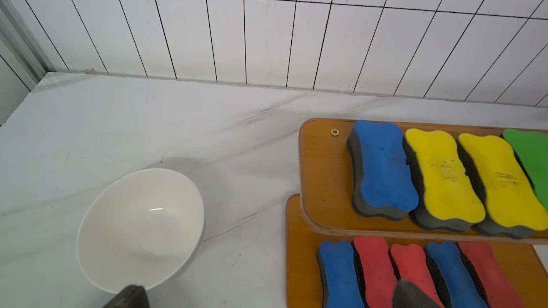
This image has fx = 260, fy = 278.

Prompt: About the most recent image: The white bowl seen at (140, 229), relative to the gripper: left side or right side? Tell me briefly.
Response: Going by the photo, left.

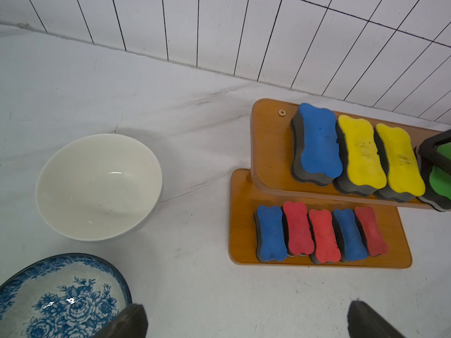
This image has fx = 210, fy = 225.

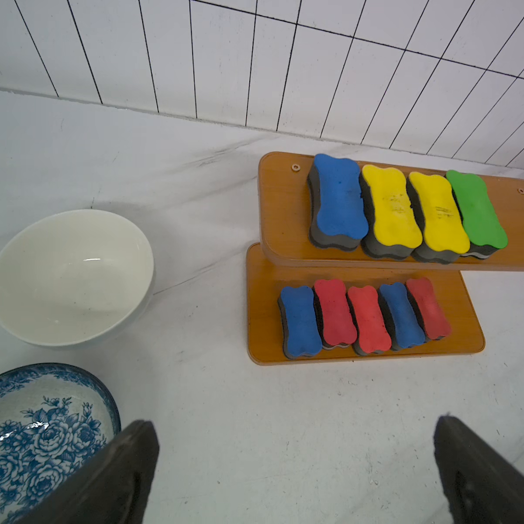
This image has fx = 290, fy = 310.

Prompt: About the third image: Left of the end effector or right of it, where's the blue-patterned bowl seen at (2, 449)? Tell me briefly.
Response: Left!

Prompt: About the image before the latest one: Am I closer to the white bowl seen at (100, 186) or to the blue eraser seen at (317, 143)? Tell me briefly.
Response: It would be the blue eraser.

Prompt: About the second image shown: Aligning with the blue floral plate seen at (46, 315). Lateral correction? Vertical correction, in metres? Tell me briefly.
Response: Move 0.192 m to the left and 0.111 m down.

